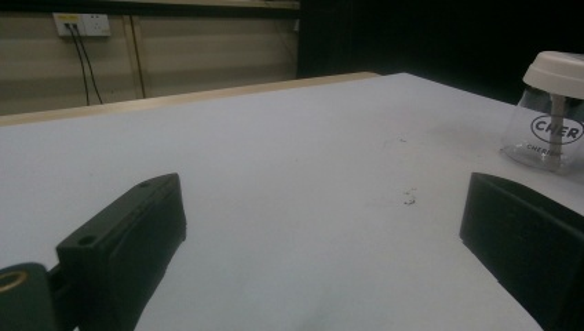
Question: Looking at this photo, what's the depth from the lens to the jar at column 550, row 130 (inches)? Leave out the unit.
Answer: 12.4

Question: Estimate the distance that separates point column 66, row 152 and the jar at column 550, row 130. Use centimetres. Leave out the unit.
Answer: 49.6

